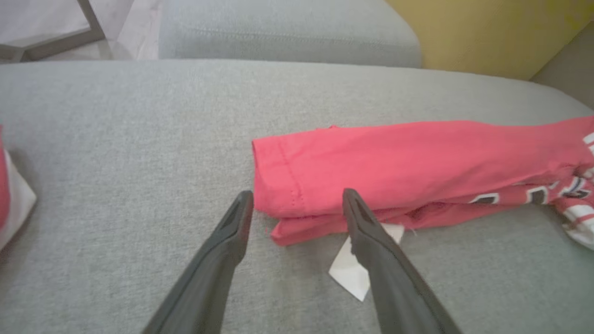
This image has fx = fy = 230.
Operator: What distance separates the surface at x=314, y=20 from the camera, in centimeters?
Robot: 42 centimeters
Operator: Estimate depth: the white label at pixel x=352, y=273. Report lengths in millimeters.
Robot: 135 millimeters
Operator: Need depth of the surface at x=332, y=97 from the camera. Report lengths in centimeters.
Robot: 24 centimeters
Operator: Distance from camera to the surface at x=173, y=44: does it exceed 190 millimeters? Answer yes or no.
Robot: Yes
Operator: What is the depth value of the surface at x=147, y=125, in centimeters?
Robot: 18 centimeters
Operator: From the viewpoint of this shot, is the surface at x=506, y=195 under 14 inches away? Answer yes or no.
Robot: Yes
